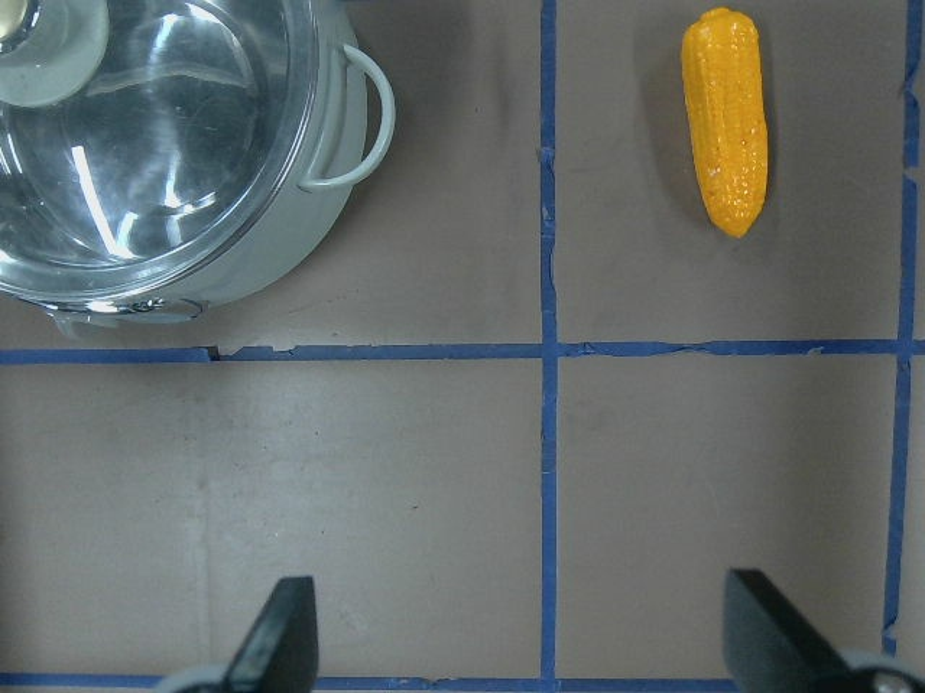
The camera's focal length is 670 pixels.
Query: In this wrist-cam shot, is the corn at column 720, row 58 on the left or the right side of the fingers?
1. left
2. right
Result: 2
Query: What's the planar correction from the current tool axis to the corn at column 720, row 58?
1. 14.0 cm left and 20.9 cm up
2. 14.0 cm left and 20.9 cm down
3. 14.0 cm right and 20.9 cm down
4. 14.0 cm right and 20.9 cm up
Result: 4
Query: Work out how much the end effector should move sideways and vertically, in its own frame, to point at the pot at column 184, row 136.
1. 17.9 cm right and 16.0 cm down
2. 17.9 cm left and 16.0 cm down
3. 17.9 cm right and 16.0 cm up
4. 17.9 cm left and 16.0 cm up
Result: 4
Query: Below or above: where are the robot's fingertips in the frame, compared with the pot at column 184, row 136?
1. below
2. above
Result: 1
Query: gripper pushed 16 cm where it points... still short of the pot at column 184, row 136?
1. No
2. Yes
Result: 2
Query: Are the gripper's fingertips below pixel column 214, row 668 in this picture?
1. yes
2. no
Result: 2
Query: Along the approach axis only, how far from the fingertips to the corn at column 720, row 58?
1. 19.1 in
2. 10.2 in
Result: 2
